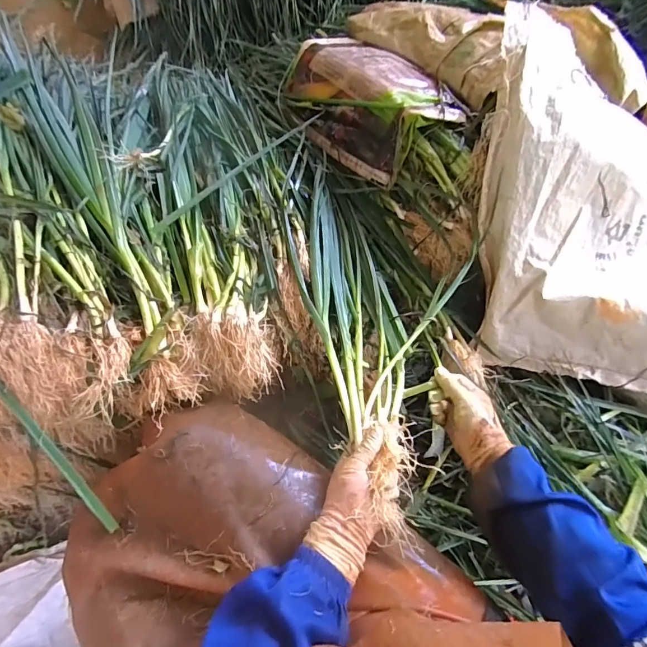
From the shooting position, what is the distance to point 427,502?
69.4cm

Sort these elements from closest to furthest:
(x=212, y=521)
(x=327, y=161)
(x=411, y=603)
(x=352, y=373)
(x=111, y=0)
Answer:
(x=411, y=603)
(x=212, y=521)
(x=352, y=373)
(x=327, y=161)
(x=111, y=0)

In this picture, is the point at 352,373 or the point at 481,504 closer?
the point at 481,504

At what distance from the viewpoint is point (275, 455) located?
503 millimetres

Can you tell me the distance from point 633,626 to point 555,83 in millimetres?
656

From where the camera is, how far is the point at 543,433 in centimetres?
68.8

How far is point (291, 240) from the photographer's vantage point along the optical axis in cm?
62.7

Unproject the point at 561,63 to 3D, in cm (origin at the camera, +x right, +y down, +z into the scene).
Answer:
(35.3, -38.6, 60.8)

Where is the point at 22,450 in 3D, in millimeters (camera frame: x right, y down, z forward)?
(-399, 169, 538)

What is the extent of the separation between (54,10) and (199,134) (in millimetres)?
1313

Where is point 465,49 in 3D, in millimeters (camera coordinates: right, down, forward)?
(259, -498, 744)

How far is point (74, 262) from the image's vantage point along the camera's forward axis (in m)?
0.514

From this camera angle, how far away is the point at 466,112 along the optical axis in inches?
26.87

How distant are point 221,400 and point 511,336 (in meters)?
0.492

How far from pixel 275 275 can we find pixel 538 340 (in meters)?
0.461

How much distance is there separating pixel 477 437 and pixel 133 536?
1.420 ft

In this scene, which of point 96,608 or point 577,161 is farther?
point 577,161

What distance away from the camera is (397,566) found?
436mm

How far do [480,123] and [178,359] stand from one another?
23.33 inches

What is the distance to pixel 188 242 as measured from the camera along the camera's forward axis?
600mm

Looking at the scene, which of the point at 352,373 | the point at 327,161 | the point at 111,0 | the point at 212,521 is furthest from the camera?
the point at 111,0

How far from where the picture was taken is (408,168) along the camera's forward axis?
2.313 ft

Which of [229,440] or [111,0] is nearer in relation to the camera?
[229,440]
